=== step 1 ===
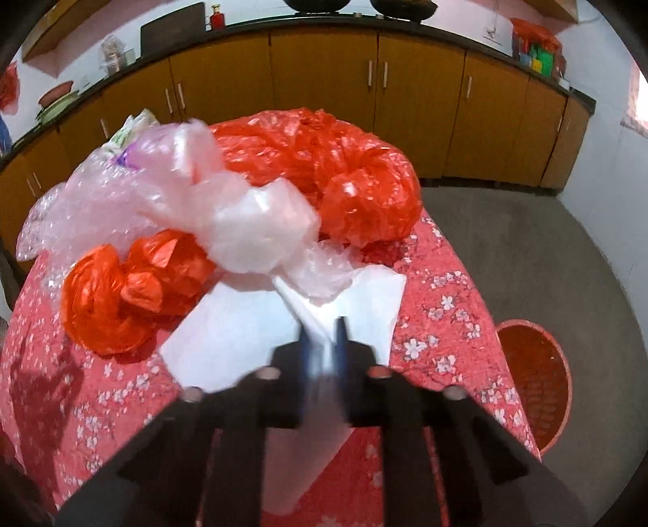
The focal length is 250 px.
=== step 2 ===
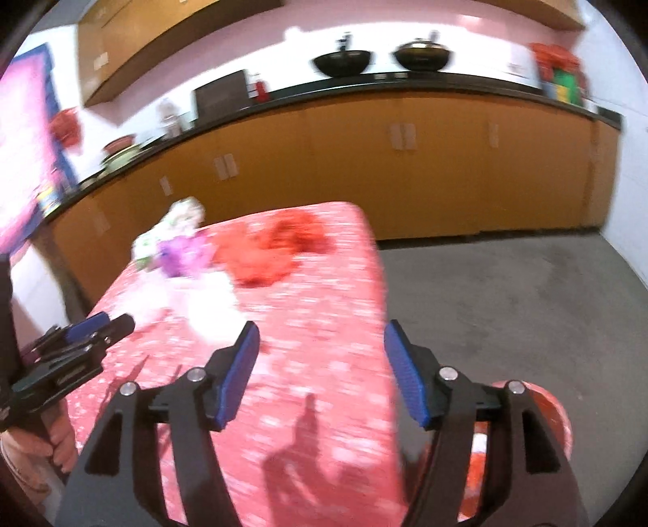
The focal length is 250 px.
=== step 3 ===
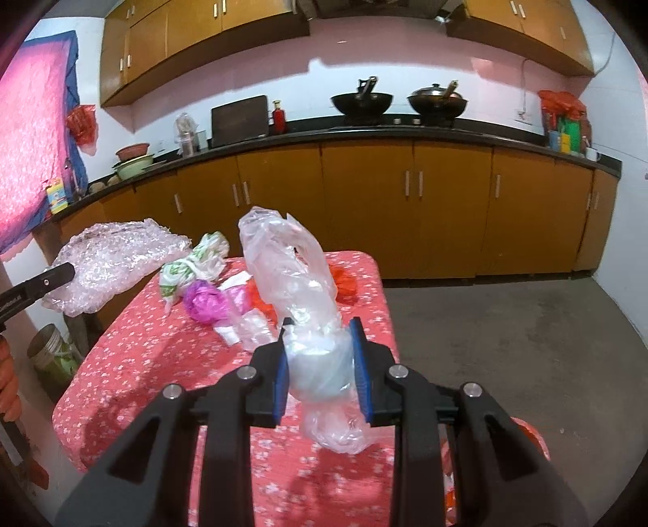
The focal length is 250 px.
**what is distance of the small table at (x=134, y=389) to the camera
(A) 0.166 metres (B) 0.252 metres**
(B) 0.252 metres

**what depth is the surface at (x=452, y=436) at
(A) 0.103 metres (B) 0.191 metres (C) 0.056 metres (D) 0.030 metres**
(C) 0.056 metres

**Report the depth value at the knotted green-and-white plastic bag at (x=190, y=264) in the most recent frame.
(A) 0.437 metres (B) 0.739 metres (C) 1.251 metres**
(A) 0.437 metres

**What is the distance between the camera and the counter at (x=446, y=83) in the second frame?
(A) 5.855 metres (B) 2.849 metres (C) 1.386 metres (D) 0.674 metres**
(D) 0.674 metres

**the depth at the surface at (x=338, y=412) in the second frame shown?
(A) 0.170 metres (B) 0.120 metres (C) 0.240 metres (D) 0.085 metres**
(A) 0.170 metres

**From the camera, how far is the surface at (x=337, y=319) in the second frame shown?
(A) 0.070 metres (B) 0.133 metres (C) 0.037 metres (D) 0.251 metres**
(D) 0.251 metres

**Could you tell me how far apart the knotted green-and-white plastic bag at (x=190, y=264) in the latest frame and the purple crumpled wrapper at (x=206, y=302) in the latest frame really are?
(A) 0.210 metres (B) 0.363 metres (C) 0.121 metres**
(C) 0.121 metres

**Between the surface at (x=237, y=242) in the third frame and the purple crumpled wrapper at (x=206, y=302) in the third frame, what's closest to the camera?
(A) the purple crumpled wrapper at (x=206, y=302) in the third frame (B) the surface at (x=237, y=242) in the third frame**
(A) the purple crumpled wrapper at (x=206, y=302) in the third frame

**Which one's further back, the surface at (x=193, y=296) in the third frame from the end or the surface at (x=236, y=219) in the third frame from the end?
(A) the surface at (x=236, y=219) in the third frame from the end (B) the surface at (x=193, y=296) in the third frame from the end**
(B) the surface at (x=193, y=296) in the third frame from the end

